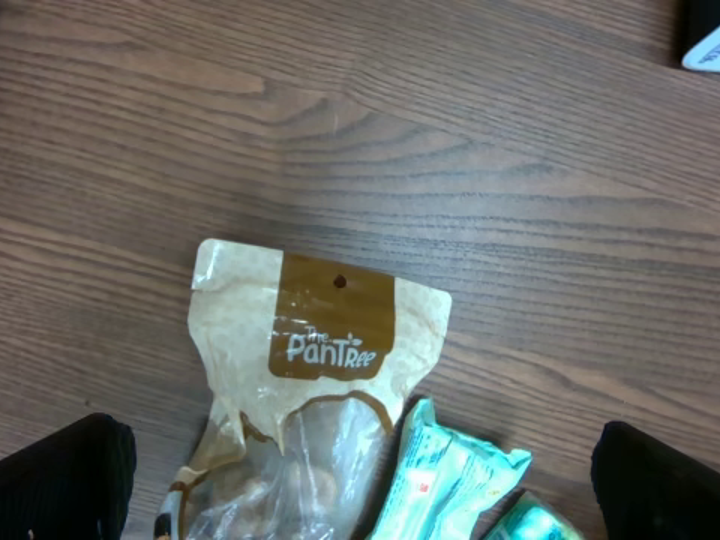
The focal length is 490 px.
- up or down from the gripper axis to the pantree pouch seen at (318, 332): down
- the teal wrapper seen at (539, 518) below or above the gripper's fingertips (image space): below
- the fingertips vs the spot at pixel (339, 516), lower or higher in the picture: higher
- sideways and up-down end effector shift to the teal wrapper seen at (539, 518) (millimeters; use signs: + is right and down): 109, 189
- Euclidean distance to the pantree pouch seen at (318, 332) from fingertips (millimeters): 160
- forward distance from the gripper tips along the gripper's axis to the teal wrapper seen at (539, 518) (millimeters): 126
